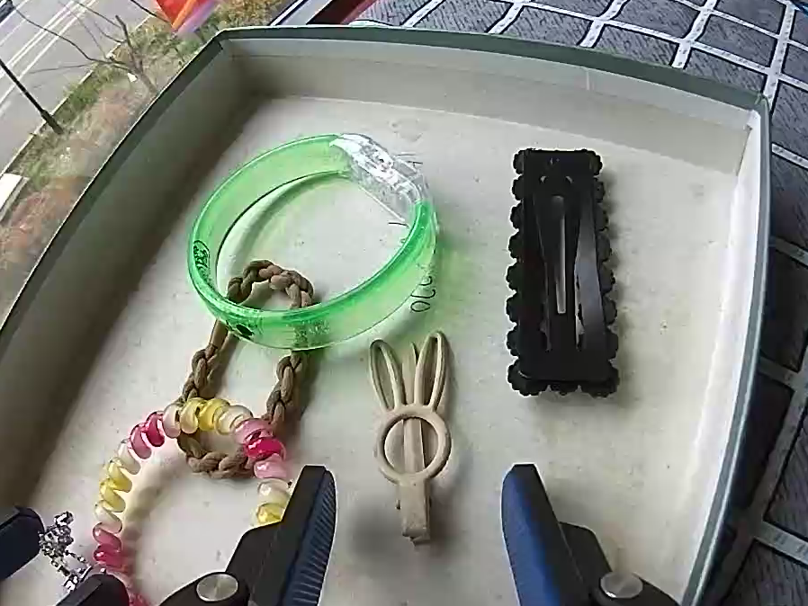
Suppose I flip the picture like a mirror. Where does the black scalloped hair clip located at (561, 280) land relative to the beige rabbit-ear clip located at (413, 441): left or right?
left
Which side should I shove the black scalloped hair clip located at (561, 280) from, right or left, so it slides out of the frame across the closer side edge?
left
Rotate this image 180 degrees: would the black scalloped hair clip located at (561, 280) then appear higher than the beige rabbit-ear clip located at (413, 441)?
no
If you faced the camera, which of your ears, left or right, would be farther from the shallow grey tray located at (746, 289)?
right
